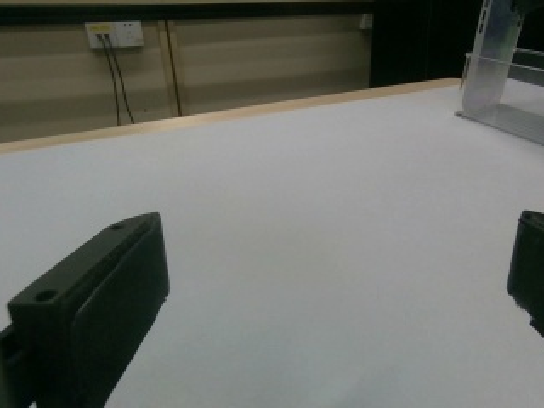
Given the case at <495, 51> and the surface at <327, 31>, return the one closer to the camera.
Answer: case at <495, 51>
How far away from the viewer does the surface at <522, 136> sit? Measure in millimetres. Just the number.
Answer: 383
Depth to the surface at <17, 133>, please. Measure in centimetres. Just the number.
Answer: 129.7
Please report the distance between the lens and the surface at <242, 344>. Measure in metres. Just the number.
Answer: 0.182
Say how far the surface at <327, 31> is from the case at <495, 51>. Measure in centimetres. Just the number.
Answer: 139.4
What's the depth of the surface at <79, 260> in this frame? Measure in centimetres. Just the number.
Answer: 7.4
